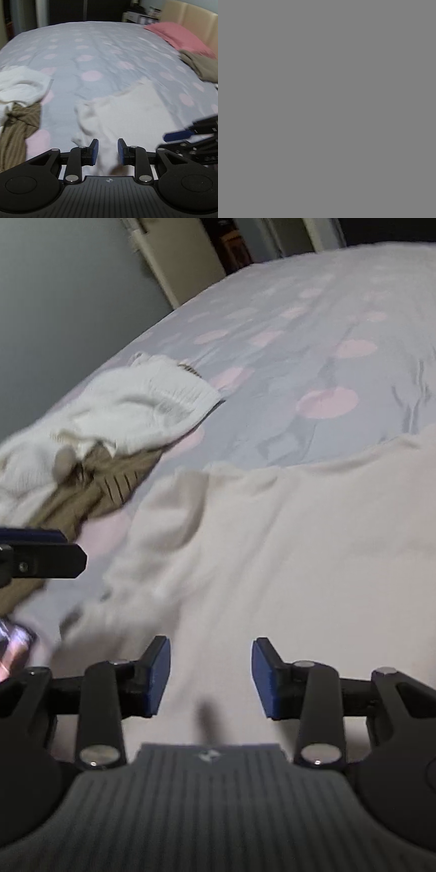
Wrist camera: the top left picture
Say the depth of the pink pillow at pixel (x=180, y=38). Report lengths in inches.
33.2 inches

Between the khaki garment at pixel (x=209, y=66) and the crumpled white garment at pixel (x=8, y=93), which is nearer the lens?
the crumpled white garment

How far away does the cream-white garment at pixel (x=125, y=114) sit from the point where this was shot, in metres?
0.324 metres

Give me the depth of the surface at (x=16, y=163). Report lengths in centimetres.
19.1 centimetres

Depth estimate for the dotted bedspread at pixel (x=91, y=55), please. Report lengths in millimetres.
548 millimetres

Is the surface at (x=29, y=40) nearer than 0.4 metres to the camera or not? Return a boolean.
false

